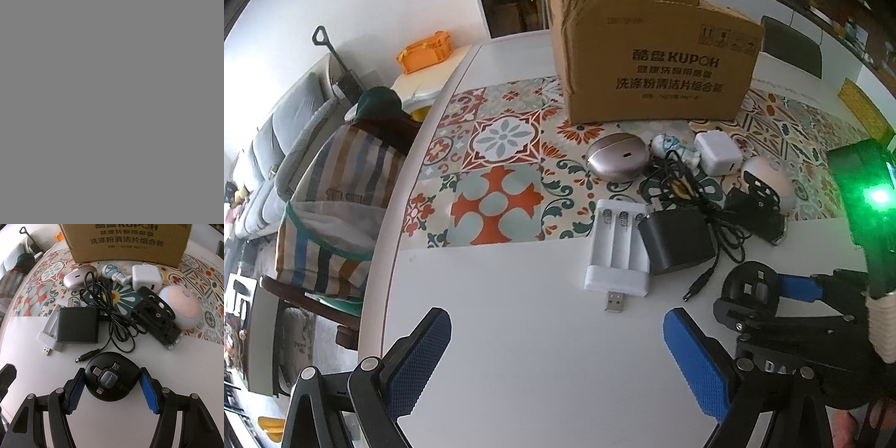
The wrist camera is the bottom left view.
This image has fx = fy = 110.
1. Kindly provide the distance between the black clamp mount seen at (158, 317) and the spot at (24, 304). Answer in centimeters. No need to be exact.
29
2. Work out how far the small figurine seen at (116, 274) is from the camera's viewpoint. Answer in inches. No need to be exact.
6
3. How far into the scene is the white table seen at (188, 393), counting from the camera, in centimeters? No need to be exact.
10
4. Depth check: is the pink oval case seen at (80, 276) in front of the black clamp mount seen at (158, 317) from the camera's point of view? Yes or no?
no
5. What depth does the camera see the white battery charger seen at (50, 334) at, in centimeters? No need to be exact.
14
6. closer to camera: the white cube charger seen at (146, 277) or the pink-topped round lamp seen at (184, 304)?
pink-topped round lamp
